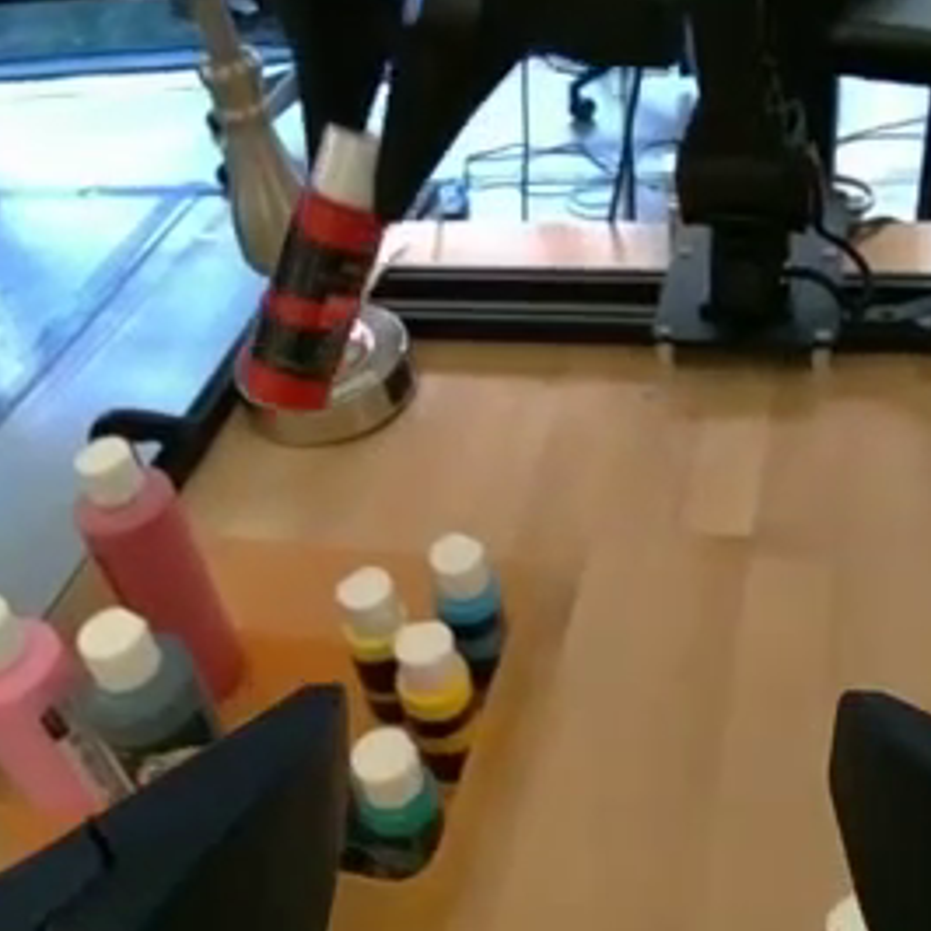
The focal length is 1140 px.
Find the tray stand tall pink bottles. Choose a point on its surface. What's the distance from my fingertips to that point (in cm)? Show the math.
Where the fingertips would meet: pixel (588, 738), depth ≈ 11.0 cm
Tray stand tall pink bottles: pixel (155, 565), depth ≈ 56.2 cm
Ahead = object depth - fingertip depth = 56.2 - 11.0 = 45.2 cm
Right of the fingertips ≈ -17.2 cm
Down from the fingertips ≈ -0.6 cm
Distance = √(ahead² + right² + down²) = √(45.2² + (-17.2)² + (-0.6)²) = 48.4 cm
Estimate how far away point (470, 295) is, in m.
0.877
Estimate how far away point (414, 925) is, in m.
0.520
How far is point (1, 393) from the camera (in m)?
2.512
